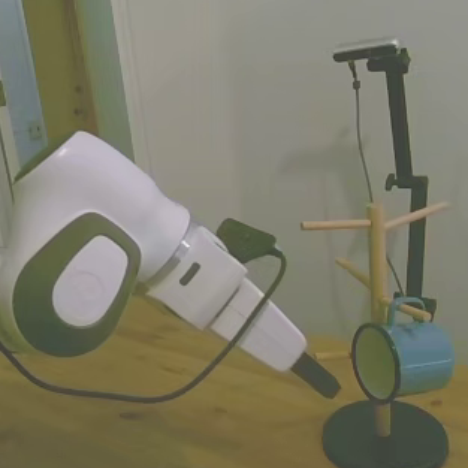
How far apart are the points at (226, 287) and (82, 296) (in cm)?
11.2
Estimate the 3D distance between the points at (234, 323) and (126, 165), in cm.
15.4
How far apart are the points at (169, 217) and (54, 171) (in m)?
0.104
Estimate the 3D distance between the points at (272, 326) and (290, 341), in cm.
2.1
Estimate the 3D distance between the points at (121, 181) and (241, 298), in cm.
13.3
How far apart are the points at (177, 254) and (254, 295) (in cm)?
7.3
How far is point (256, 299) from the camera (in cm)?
46.3
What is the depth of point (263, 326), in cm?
46.4
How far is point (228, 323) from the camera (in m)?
0.462
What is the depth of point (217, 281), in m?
0.459
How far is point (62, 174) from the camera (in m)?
0.451
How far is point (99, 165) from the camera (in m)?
0.464
